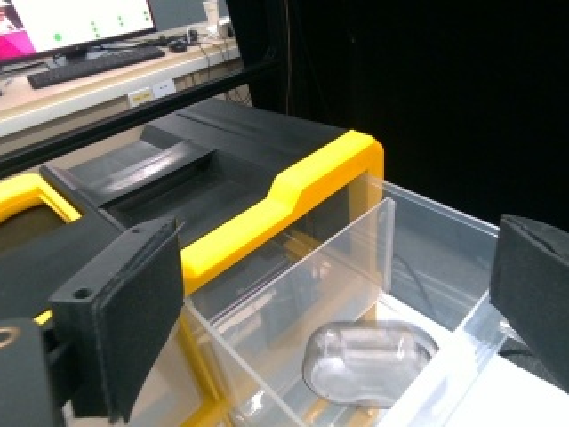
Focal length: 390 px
Between the spot at pixel (x=354, y=335) and the spot at pixel (x=528, y=56), which is further from where the shot was taken?
spot at pixel (x=528, y=56)
Given the spot at pixel (x=367, y=265) and the spot at pixel (x=95, y=66), return the one farther from the camera.
spot at pixel (x=95, y=66)
Does the spot at pixel (x=301, y=205) appear deeper in the image than the spot at pixel (x=344, y=66)? True or false?
false
I want to know how far the spot at pixel (x=294, y=89) is from the camera. (Unit: metres)
1.285
